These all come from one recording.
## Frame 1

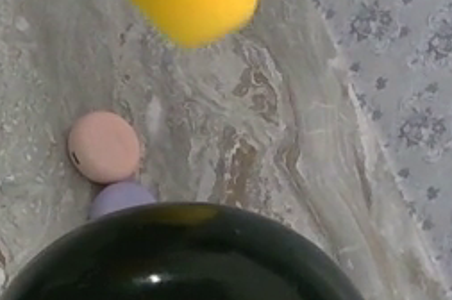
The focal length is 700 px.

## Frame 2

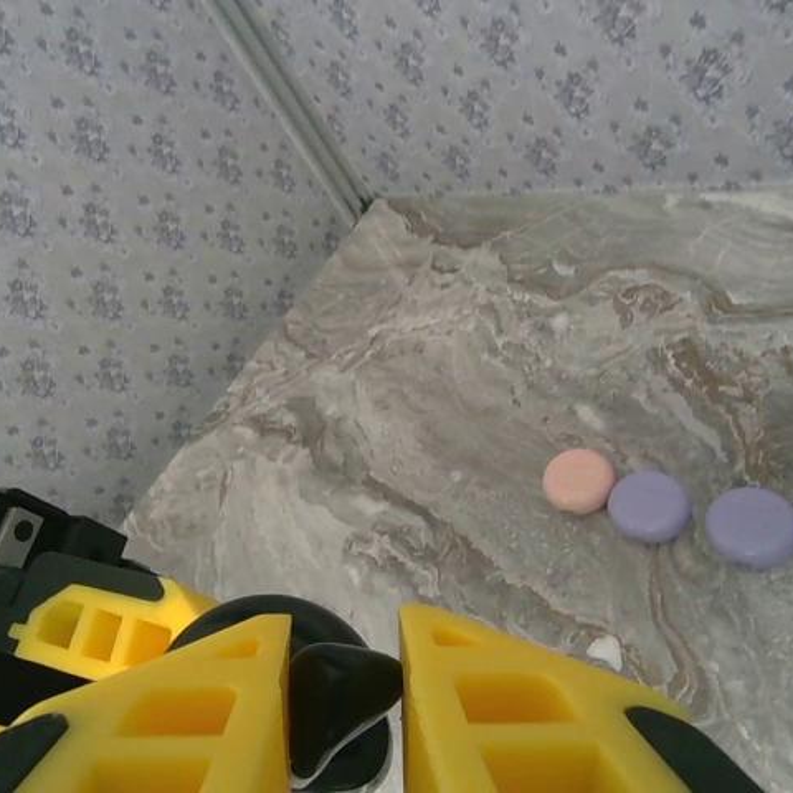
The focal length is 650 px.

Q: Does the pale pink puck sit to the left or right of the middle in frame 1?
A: Left
